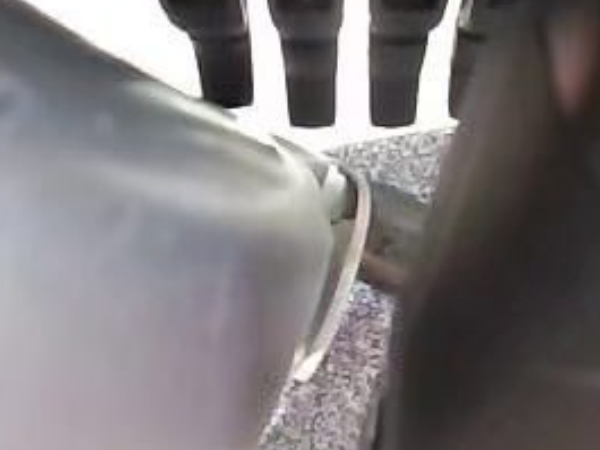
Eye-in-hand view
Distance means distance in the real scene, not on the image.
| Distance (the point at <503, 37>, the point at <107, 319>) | 5 cm |
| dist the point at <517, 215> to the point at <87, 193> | 5 cm |
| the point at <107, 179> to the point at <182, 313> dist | 2 cm |
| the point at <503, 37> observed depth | 7 cm |
